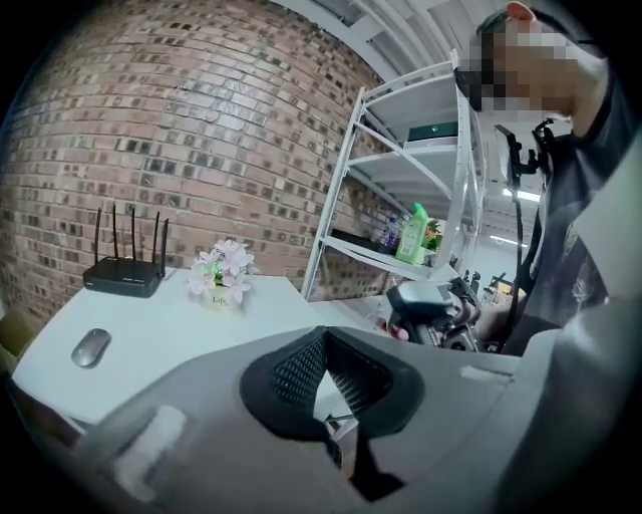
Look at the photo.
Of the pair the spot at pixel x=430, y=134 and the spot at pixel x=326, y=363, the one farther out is the spot at pixel x=430, y=134.
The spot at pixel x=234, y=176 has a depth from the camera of 54.1 centimeters.
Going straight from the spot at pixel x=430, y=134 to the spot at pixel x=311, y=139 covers 55.2 centimeters.
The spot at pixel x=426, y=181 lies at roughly 61.6 centimeters from the camera.
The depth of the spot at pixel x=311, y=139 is 66.8 centimeters.
